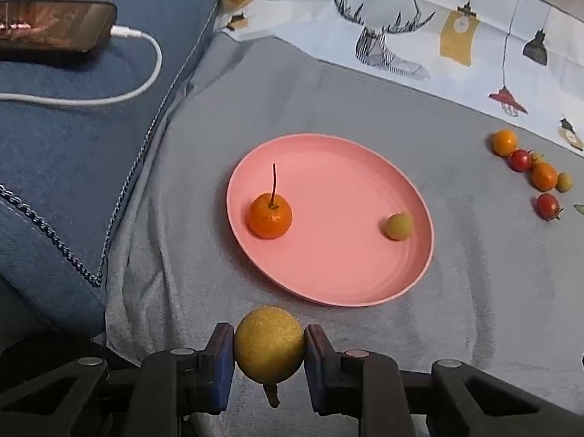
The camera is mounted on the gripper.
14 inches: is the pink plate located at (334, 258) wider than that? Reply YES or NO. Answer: NO
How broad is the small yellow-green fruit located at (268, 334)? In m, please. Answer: approximately 0.023 meters
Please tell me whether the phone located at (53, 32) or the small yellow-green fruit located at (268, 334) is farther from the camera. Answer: the phone
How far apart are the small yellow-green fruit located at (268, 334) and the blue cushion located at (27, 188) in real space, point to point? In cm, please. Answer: approximately 17.4 centimeters
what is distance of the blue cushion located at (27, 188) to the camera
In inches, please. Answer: approximately 8.5 inches
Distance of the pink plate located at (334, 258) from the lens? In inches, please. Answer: approximately 15.0 inches
